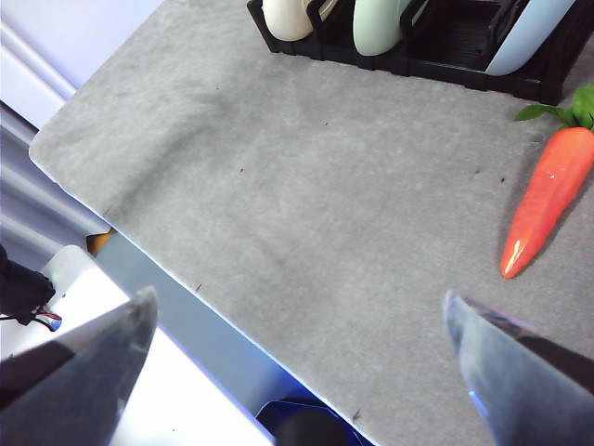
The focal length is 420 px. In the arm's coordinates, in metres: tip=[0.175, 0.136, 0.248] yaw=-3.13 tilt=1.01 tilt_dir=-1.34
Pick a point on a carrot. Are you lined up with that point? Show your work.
Carrot: at (563, 166)
Where the gripper would land if it went straight down: (404, 426)
Gap right in the picture ≈ 0.156 m
Gap up in the picture ≈ 0.176 m
Picture right, in the arm's axes = (cos(yaw), sin(yaw)) = (cos(-3.13), sin(-3.13)) = (-1.000, -0.012)
Picture up, in the arm's axes = (-sin(yaw), cos(yaw)) = (0.012, -1.000)
Move = gap right · picture right + gap up · picture up = 0.156 · (-1.000, -0.012) + 0.176 · (0.012, -1.000) = (-0.154, -0.178) m
Goal = tip + move = (0.175, 0.136) + (-0.154, -0.178) = (0.021, -0.042) m
Length of the move = √((-0.154)² + (-0.178)²) = 0.235 m
Lined up (within 0.02 m)? 0.235 ≥ 0.02, so no
